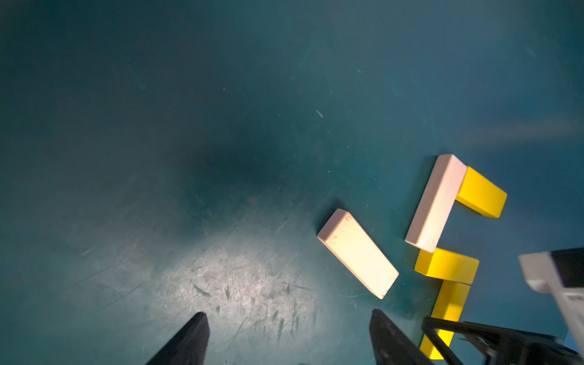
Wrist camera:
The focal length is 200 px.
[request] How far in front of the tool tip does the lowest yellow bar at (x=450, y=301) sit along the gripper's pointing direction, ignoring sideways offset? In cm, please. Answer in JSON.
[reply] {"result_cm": 9}
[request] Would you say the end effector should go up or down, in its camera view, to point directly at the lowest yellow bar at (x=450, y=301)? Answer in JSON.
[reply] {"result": "down"}
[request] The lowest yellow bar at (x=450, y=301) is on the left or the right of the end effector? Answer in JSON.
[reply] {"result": "right"}
